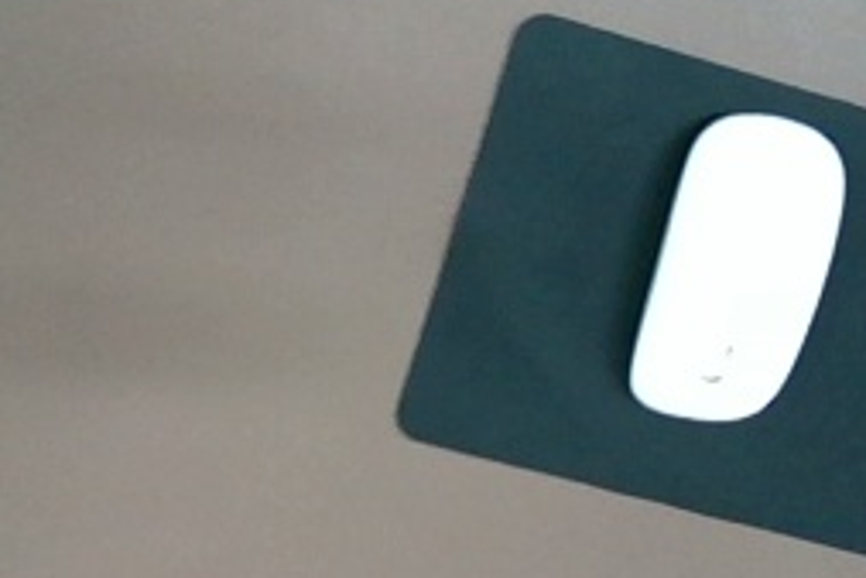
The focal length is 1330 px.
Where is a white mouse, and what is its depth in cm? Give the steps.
Location: (744, 265)
Endpoints: (703, 417), (782, 116)
Size in pixels = sqrt((782 - 703)^2 + (417 - 116)^2) = 311 px
Actual size ≈ 11.0 cm
Depth = focal length * actual size / size in pixels = 1330 * 11.0 / 311 = 47.0 cm
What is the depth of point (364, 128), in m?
0.460
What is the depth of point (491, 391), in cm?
49.7
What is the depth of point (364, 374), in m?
0.494
